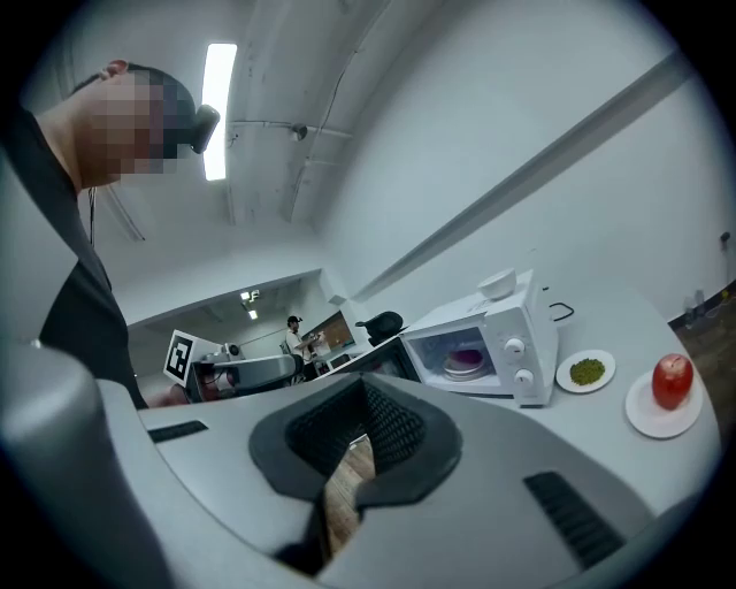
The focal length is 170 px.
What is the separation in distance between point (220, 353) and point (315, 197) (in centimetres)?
297.4

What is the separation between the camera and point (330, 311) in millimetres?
3556

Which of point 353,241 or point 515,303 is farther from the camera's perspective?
point 353,241

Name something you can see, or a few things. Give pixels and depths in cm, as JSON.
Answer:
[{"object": "eggplant", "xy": [469, 357], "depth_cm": 51.0}]

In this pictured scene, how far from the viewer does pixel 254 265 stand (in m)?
2.299

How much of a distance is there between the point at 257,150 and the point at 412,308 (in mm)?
2685

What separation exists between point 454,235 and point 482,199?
1.284 feet

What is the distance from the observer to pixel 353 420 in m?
0.096

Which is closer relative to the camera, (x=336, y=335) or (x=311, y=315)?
(x=336, y=335)

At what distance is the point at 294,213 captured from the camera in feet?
8.952

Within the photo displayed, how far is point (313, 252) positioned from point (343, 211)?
95.0 centimetres

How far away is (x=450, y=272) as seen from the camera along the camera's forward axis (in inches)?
60.19

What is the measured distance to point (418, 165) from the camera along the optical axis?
1271 mm

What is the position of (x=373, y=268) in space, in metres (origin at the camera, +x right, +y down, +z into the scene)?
(0.084, -0.296, 2.177)

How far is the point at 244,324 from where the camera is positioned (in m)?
4.508

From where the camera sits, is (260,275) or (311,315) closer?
(260,275)

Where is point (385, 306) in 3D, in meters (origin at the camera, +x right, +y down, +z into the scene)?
(0.269, 0.203, 2.403)

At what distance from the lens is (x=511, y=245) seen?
1.050m
